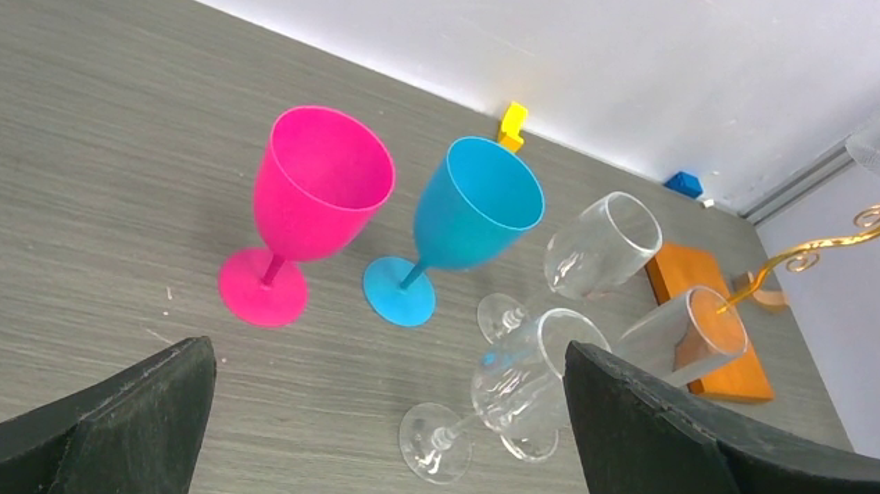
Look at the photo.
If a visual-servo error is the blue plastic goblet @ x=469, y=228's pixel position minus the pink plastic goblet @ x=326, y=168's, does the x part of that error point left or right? right
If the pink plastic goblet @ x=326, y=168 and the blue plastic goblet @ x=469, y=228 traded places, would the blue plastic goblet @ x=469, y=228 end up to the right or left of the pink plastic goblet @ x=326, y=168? left
